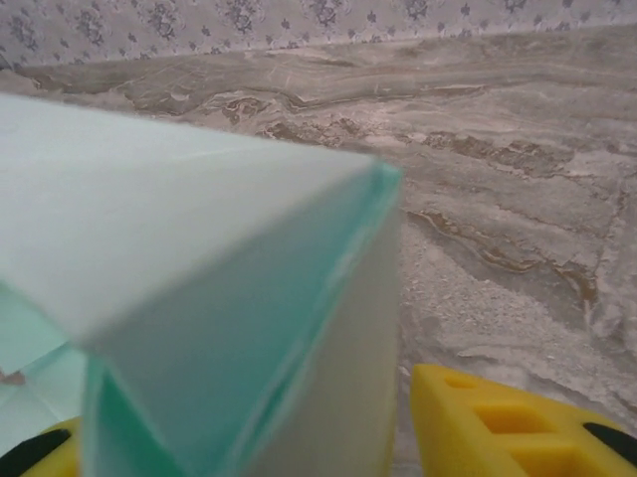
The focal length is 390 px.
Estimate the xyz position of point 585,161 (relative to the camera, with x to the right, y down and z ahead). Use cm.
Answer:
(21.8, -6.4, 31.6)

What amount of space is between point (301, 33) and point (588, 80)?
35.1 cm

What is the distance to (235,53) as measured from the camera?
1.710 ft

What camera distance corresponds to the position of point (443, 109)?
15.08 inches

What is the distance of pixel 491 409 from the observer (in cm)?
7.1

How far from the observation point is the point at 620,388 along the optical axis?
8.22 inches

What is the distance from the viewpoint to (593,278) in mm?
251

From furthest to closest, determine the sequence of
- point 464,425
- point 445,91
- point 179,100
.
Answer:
point 179,100, point 445,91, point 464,425

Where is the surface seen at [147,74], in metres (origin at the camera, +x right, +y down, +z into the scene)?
(-0.232, -0.222, 0.519)

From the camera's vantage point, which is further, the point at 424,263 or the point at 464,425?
the point at 424,263

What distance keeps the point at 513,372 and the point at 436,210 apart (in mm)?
131

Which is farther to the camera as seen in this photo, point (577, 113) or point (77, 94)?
point (77, 94)

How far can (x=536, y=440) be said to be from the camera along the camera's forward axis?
2.31 inches

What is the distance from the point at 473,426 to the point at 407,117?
359mm

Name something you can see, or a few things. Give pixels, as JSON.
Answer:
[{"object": "paper box", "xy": [199, 248]}]

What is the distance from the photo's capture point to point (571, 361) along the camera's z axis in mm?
221

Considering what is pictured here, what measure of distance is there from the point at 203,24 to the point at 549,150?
469 millimetres

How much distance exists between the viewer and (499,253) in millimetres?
271
